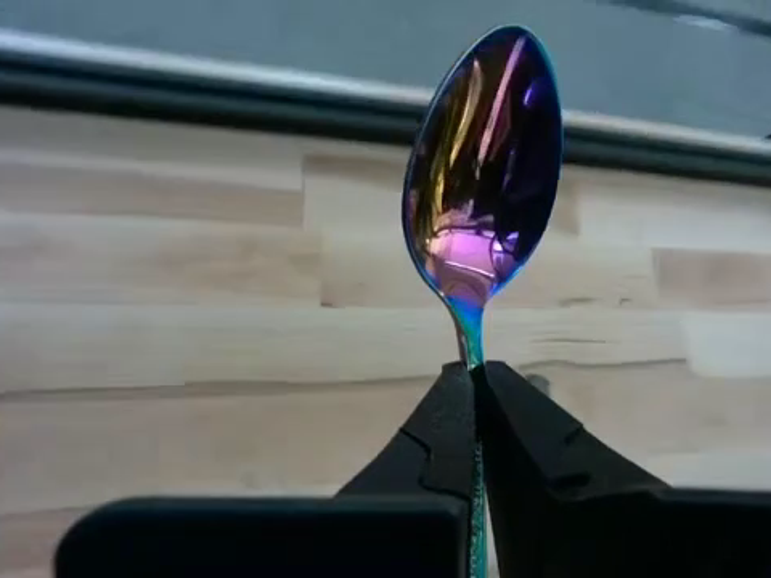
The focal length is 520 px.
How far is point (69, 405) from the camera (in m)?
0.23
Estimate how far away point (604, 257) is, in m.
0.33
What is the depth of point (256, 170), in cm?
28.2
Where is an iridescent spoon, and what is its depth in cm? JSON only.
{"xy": [484, 153], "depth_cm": 11.2}
